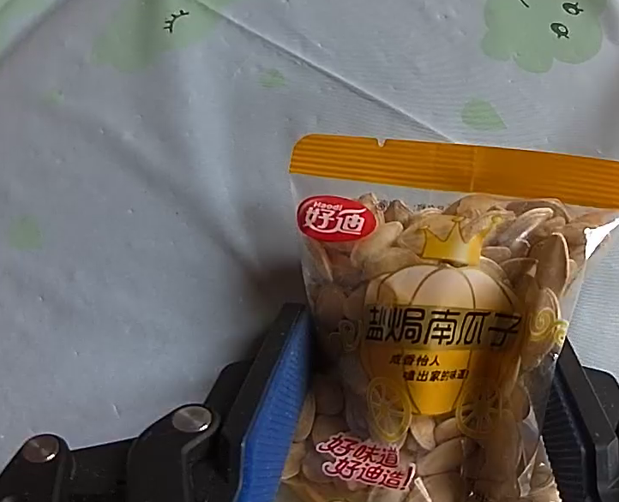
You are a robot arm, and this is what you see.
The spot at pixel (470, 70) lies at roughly 15.2 centimetres from the camera.
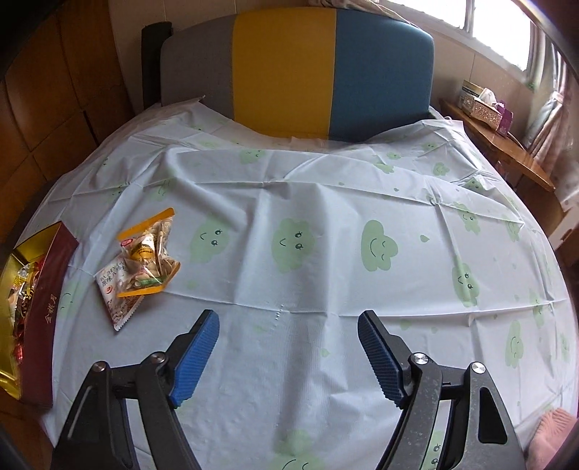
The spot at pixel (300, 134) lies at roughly 75.4 centimetres from the camera.
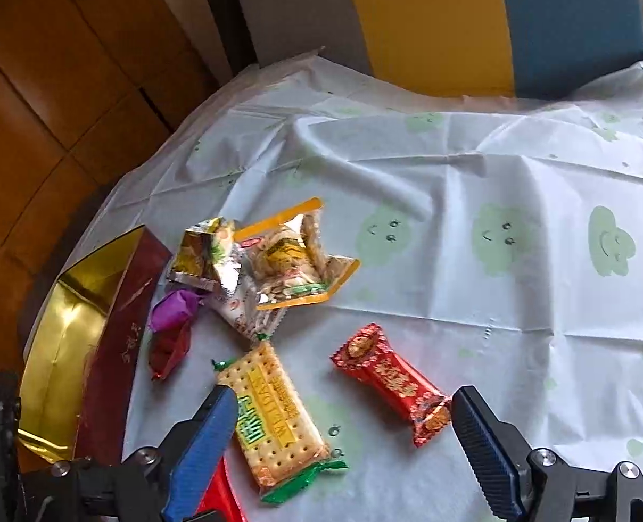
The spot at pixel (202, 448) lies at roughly 7.9 centimetres from the camera.
